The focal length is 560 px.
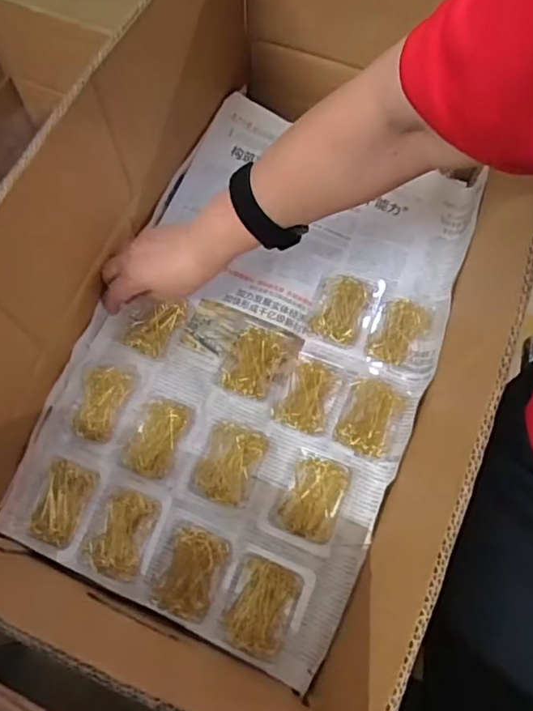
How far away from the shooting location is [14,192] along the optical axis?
14.97 inches

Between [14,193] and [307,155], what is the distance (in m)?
0.203

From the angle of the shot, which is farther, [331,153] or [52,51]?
[52,51]

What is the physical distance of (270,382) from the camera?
0.575 metres

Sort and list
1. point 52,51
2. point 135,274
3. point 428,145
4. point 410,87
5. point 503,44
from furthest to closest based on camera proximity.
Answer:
point 52,51, point 135,274, point 428,145, point 410,87, point 503,44

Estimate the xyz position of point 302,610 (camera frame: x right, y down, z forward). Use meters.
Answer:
(0.031, 0.224, 0.504)

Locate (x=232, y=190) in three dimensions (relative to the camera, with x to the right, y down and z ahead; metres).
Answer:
(-0.028, -0.134, 0.446)

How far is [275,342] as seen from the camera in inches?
22.84

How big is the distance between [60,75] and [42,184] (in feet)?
1.964

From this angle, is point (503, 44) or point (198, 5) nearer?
point (503, 44)

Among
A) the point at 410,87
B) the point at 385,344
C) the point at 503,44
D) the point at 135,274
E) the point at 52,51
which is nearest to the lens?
the point at 503,44

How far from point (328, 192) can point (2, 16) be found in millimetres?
698

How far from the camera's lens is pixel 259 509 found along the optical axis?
535mm

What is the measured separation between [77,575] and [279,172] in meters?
0.391

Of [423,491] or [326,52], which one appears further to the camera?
[326,52]

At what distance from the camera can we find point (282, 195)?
0.401 m

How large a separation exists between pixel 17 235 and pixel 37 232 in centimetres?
2.7

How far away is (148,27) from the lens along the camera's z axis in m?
0.465

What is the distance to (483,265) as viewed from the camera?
0.535 m

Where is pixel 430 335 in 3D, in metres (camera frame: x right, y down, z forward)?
(0.169, -0.022, 0.589)

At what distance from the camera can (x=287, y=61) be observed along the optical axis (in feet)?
2.176

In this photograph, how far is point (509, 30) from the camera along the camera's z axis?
0.243 metres

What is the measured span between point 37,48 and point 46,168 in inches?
21.93
